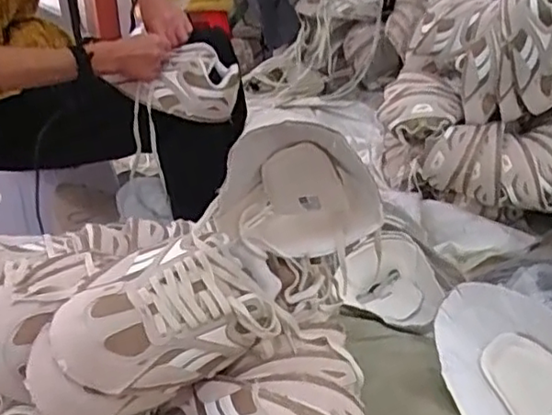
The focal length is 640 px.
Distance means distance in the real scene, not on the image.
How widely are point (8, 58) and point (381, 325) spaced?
0.638m

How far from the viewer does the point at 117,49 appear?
950mm

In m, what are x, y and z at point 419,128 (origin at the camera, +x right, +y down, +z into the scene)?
(0.275, -0.151, 1.236)

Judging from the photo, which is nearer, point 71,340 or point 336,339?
point 71,340

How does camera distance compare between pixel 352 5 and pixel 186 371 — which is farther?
pixel 352 5

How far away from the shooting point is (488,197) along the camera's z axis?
1.229 meters

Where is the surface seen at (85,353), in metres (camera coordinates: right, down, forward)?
(-0.160, 0.123, 0.530)

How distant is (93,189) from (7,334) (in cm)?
74.3

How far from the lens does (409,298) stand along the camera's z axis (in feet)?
3.252

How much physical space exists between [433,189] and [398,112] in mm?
167

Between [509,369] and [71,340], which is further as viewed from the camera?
[509,369]

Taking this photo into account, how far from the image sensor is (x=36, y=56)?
2.869 ft

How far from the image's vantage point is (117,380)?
0.547m

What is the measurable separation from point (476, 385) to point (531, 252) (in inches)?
21.84

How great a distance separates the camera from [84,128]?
40.40 inches

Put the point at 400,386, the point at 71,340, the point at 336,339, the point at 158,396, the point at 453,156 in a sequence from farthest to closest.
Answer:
the point at 453,156 > the point at 400,386 > the point at 336,339 > the point at 158,396 > the point at 71,340

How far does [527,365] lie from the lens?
2.388ft

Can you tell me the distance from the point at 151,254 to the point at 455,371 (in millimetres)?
379

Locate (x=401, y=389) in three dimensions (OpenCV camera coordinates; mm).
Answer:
(152, 220, 775)

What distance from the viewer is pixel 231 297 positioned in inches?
23.58

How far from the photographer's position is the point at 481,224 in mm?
1280

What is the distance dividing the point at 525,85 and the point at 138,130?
71.4 cm

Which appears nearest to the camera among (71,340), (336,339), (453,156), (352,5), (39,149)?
(71,340)
